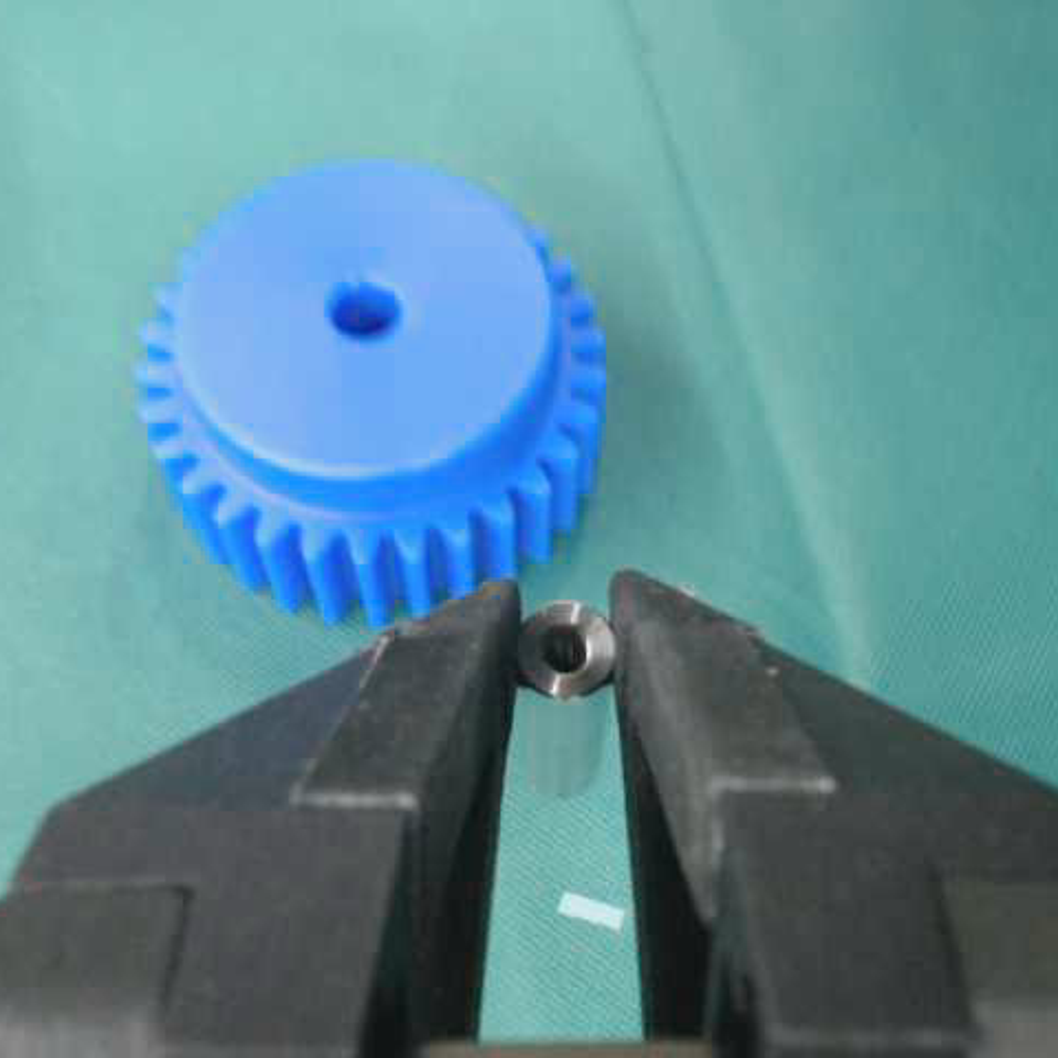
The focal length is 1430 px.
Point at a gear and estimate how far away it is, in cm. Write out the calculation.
Location: (373, 369)
Edge pixels: (172, 485), (581, 288)
Size in pixels = √((581 − 172)² + (485 − 288)²) = 454 px
True size ≈ 8.3 cm
Depth = focal length × true size ÷ size in pixels = 1430 × 8.3 ÷ 454 = 26.1 cm
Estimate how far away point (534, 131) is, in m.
0.319
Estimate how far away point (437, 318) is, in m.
0.254
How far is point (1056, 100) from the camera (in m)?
0.328
